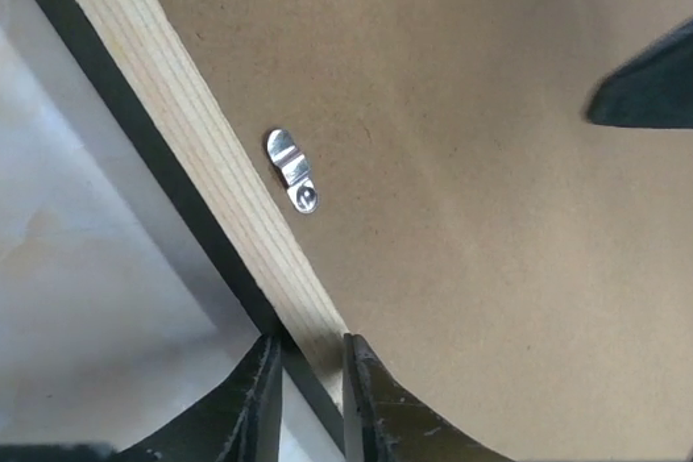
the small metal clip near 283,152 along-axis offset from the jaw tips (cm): 4
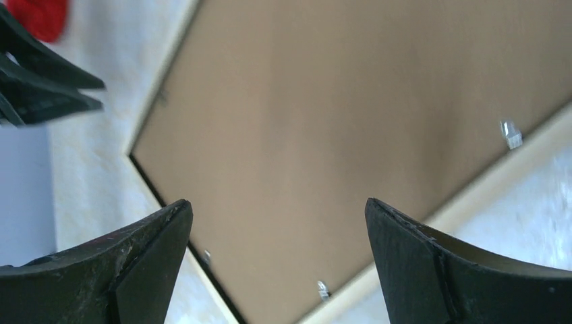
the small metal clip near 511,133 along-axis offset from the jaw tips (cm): 6
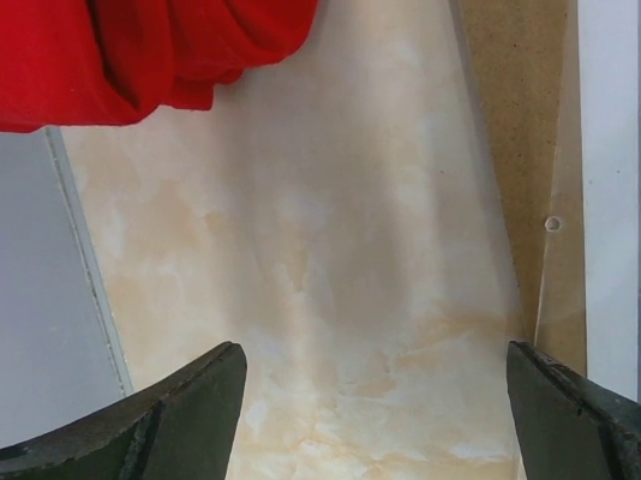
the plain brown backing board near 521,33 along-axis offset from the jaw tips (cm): 5
